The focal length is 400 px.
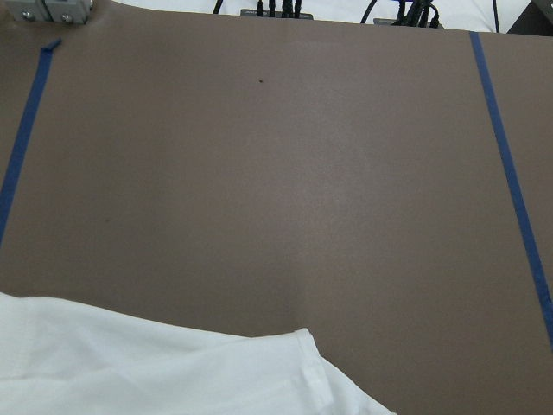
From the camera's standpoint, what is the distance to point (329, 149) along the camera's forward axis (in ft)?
1.09

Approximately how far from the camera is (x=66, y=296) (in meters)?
0.27

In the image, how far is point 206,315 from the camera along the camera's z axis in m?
0.27

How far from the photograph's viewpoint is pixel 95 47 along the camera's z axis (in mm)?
354

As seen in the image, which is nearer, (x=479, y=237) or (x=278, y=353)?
(x=278, y=353)

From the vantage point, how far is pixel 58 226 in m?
0.28

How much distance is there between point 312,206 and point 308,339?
100 mm

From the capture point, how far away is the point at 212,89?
347 millimetres

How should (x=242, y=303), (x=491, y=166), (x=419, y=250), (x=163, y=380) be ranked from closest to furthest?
1. (x=163, y=380)
2. (x=242, y=303)
3. (x=419, y=250)
4. (x=491, y=166)

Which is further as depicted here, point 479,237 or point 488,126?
point 488,126

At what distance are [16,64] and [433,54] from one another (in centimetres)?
37.9

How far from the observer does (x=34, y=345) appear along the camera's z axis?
249 millimetres

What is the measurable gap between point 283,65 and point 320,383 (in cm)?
26.8

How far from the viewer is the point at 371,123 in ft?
1.15

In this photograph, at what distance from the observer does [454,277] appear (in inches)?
11.72

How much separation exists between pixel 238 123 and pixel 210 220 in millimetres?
90

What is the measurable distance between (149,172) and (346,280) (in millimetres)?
169

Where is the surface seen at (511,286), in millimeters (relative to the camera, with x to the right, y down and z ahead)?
(175, 60, 299)

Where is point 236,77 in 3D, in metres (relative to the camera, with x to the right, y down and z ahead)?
(-0.037, -0.115, 0.355)

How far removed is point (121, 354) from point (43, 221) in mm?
112

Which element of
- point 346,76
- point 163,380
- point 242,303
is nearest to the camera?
point 163,380

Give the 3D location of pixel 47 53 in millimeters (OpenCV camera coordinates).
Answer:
(-200, -133, 346)

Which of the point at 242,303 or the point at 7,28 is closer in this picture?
the point at 242,303
